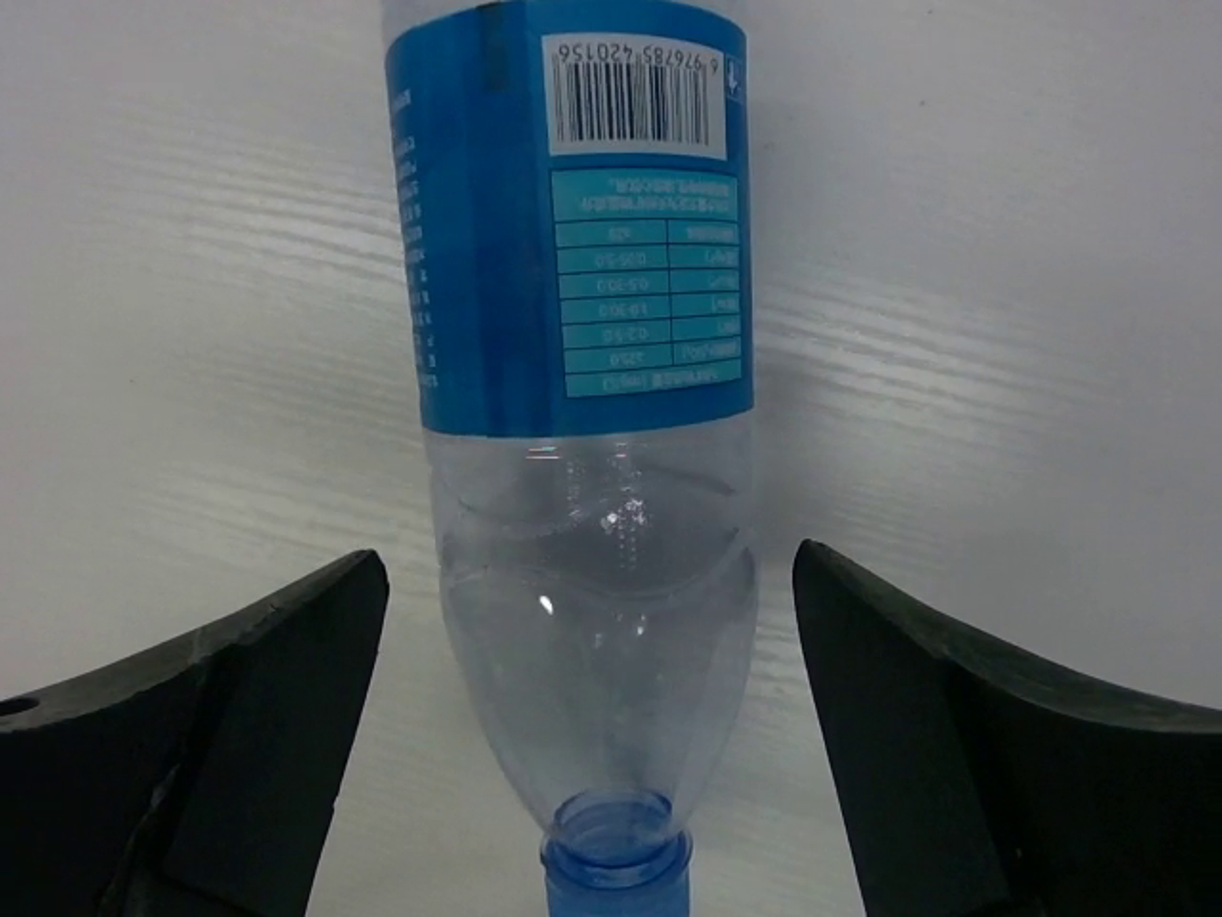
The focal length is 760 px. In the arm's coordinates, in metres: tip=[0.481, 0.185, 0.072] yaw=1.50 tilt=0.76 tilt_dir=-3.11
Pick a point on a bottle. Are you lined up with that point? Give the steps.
Bottle: pixel (573, 383)
Going straight down, the gripper lands at: (588, 561)
Gap right in the image: about 0.004 m
Gap up in the image: about 0.035 m
Image right, in the arm's axes = (cos(yaw), sin(yaw)) = (cos(1.50), sin(1.50)) = (0.071, 0.997)
Image up, in the arm's axes = (-sin(yaw), cos(yaw)) = (-0.997, 0.071)
Move = gap right * image right + gap up * image up = 0.004 * (0.071, 0.997) + 0.035 * (-0.997, 0.071) = (-0.035, 0.006) m
Goal = tip + move = (0.481, 0.185) + (-0.035, 0.006) = (0.446, 0.191) m
Length of the move = sqrt((-0.035)^2 + 0.006^2) = 0.036 m
Lined up (within 0.02 m)? 0.036 >= 0.02, so no
